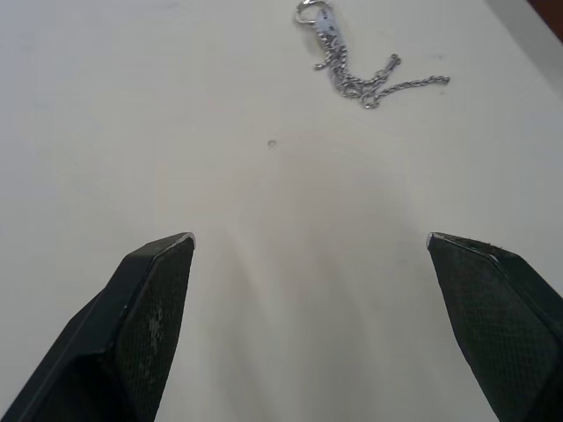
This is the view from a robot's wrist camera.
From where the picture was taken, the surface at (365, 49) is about 18.0 cm away.
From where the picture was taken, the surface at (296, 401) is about 12.7 cm away.
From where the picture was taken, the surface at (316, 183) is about 15.6 cm away.
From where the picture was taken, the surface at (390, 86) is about 17.3 cm away.
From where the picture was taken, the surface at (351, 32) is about 18.4 cm away.
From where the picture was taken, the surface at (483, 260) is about 7.6 cm away.
